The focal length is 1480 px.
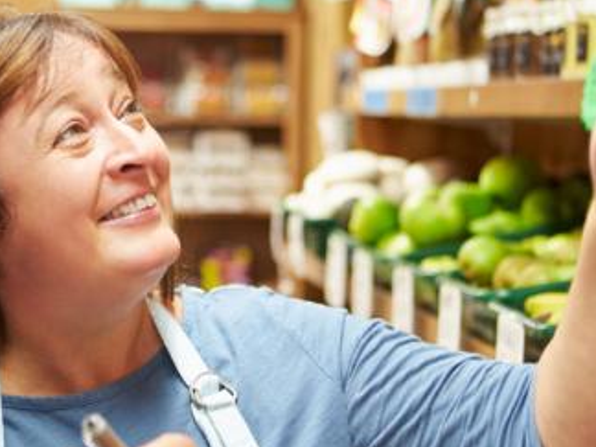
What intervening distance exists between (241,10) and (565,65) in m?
5.06

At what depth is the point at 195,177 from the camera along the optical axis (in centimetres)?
735

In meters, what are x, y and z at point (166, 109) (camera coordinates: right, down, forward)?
(-0.66, -0.58, 7.46)

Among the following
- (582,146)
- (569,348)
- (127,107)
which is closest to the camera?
(569,348)

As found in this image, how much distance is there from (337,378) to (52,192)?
1.32 ft

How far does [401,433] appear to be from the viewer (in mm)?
1730

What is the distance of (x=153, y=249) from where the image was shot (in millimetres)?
1671

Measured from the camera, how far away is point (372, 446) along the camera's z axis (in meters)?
1.74

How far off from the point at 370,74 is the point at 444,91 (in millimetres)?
854

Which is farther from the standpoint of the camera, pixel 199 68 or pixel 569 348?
pixel 199 68

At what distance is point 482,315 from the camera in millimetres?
2291

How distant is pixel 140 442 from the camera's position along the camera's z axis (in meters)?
1.69

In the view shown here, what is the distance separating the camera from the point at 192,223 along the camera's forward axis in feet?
25.3

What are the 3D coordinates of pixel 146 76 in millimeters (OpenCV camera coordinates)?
(-783, -759, 7613)

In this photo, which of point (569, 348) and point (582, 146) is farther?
point (582, 146)

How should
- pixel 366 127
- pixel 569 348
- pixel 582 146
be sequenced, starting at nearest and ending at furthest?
pixel 569 348 < pixel 582 146 < pixel 366 127

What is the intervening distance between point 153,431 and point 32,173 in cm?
33

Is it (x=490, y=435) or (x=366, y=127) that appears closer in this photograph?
(x=490, y=435)

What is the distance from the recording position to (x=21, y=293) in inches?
69.3

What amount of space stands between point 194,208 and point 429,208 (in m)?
4.33

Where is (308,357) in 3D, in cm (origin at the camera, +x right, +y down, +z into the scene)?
(1, 16, 178)

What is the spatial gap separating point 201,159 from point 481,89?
185 inches

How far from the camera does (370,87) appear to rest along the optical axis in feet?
12.6
